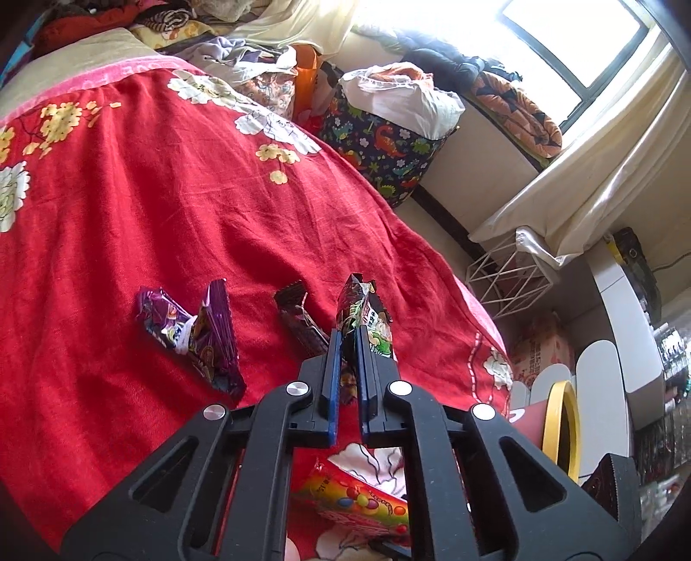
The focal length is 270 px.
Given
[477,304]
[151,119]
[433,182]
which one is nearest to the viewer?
[151,119]

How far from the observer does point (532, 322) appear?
3.904ft

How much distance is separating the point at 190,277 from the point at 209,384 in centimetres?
6.6

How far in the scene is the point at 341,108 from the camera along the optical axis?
2.995 ft

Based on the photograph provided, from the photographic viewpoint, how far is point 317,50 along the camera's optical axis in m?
1.017

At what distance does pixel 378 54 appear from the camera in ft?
3.474

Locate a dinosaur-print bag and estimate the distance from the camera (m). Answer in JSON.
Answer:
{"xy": [380, 147], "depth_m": 0.931}

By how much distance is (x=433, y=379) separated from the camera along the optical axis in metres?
0.213

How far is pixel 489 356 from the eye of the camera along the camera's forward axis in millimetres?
258

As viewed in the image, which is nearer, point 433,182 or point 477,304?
point 477,304

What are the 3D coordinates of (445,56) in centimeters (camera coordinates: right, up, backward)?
(49.0, 106.4, -90.0)

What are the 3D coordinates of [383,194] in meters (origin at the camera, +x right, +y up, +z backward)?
(0.165, 0.346, -1.110)

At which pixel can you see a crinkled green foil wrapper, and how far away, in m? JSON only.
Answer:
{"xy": [361, 311], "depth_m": 0.132}

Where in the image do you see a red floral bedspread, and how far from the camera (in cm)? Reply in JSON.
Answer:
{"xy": [130, 225], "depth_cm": 13.7}

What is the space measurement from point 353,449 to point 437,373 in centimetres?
10.7

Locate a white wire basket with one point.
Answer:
(505, 276)

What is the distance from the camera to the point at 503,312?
1.212m

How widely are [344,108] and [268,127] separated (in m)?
0.797

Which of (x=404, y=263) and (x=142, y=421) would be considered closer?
(x=142, y=421)

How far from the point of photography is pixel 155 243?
14.5cm

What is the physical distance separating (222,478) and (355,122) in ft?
3.520
